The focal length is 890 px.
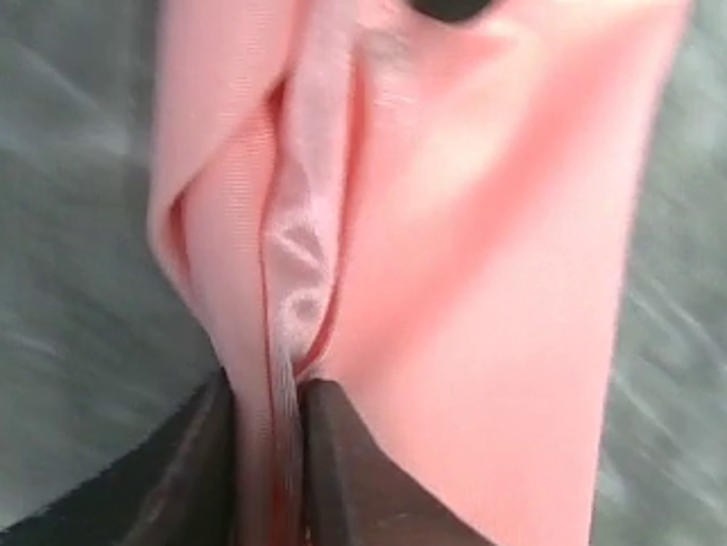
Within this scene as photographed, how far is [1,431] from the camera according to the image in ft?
0.458

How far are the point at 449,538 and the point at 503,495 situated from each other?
0.085 meters

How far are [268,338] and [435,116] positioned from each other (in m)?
0.047

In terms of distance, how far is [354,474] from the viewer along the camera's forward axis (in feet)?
0.328

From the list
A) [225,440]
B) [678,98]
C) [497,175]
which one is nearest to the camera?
[225,440]

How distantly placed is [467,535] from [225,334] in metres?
0.068

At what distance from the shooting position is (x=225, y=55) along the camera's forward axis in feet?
0.452

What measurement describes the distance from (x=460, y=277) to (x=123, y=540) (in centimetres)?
9.0

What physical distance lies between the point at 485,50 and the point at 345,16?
0.027m

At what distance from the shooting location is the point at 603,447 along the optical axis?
180mm

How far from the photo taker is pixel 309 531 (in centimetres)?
13.4

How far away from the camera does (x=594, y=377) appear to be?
0.171m

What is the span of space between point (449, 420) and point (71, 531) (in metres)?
0.088

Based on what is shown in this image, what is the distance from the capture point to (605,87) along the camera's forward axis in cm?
16.3

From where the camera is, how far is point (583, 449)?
0.172 m

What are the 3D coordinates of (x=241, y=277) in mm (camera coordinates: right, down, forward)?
(-20, 1, 141)

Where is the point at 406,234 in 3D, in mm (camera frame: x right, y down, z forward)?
(7, -6, 152)

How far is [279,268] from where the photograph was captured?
0.467ft

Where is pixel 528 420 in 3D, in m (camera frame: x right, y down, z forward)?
(0.030, 0.027, 0.166)

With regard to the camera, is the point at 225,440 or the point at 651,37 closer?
the point at 225,440

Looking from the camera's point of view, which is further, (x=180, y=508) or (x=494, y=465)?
(x=494, y=465)

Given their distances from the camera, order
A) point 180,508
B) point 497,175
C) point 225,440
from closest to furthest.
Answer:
1. point 180,508
2. point 225,440
3. point 497,175
